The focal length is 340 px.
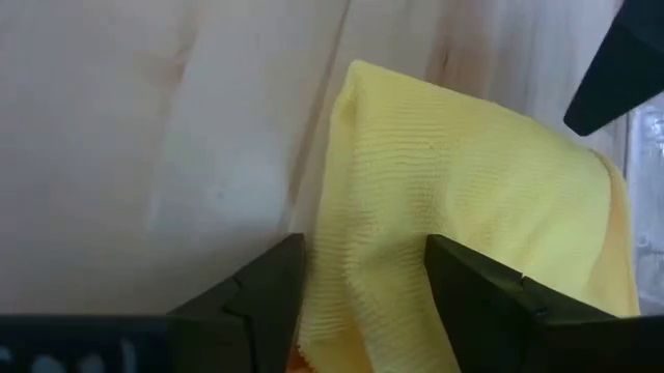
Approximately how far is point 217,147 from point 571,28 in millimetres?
233

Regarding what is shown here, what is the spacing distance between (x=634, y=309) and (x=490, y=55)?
15.6 centimetres

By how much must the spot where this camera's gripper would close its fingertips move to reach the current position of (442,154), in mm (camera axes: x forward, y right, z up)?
(5, 26, 30)

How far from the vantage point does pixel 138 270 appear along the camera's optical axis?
3.19 inches

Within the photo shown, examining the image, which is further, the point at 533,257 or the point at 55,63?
the point at 533,257

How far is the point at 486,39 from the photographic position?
0.159 meters

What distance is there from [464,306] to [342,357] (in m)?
0.042

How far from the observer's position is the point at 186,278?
87 mm

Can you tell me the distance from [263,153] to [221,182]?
0.015 m

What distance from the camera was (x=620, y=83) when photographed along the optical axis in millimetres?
114

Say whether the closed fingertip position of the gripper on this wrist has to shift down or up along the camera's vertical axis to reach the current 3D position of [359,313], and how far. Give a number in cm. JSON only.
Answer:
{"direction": "down", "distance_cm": 1.8}

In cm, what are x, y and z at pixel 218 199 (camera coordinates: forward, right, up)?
(9.2, -3.1, -0.3)

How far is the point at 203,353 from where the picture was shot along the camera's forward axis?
42mm

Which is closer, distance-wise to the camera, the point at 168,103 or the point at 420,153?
the point at 168,103

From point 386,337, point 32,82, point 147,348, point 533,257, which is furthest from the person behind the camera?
point 533,257

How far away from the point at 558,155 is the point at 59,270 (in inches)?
7.01

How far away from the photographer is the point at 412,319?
0.340ft

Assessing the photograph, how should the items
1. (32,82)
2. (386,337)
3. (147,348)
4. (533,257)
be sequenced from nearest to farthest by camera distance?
1. (147,348)
2. (32,82)
3. (386,337)
4. (533,257)

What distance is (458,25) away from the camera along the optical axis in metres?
0.148

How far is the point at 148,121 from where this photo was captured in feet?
0.271

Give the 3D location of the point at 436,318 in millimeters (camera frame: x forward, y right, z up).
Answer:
(107, 33, -42)

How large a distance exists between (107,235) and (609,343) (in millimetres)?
95

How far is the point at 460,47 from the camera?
149 millimetres

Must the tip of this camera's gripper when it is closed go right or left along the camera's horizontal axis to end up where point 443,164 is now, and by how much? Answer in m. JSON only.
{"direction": "right", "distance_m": 0.027}

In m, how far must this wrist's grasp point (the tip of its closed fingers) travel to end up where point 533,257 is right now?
0.081

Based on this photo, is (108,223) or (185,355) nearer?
(185,355)

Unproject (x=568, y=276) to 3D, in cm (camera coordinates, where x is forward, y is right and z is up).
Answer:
(15.5, 10.9, -4.1)
